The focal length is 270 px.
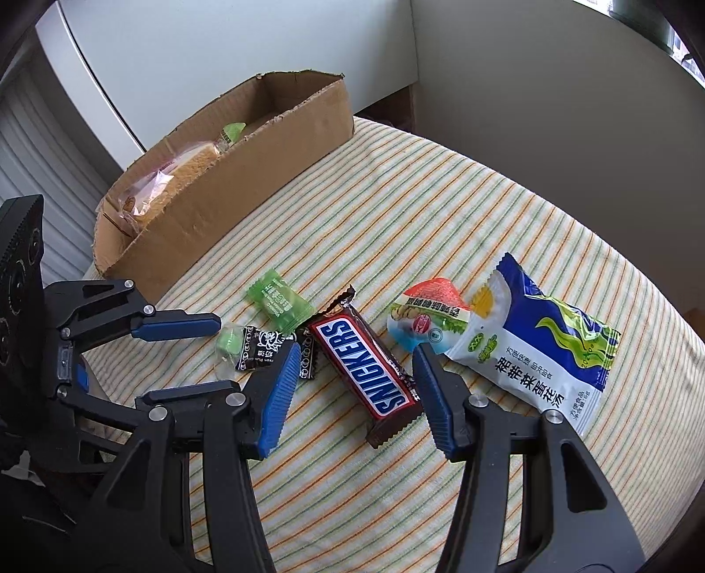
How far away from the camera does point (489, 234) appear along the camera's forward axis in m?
0.160

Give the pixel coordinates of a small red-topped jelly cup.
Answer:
(425, 311)

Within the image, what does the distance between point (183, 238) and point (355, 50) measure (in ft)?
1.598

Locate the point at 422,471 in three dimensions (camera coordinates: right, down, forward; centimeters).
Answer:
(3.4, 9.5, 10.6)

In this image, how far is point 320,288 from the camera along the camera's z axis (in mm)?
165

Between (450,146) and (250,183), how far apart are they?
0.652 meters

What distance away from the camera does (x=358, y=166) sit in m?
0.210

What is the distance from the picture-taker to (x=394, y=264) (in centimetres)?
16.3

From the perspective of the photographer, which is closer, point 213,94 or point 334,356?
point 334,356

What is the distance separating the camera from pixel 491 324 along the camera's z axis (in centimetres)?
12.1

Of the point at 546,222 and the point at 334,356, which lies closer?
the point at 334,356

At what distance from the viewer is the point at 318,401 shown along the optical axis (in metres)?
0.133

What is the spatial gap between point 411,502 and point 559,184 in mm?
673

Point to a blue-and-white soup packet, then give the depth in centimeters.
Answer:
[542, 340], 10.8 centimeters

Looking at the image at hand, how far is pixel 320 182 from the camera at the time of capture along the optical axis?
211 millimetres

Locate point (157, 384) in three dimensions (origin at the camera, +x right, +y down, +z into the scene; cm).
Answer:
(-14.4, 7.8, 14.9)

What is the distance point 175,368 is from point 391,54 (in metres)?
0.666

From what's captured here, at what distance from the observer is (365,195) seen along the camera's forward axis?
0.194 meters

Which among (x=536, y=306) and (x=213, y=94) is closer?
(x=536, y=306)
